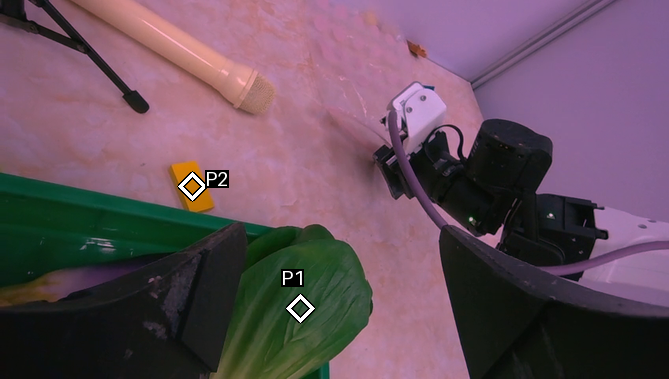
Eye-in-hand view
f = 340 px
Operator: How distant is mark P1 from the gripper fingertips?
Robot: The gap is 11.4 cm.
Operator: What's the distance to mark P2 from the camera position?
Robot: About 32.0 cm from the camera.
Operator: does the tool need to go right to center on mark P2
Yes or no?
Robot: no
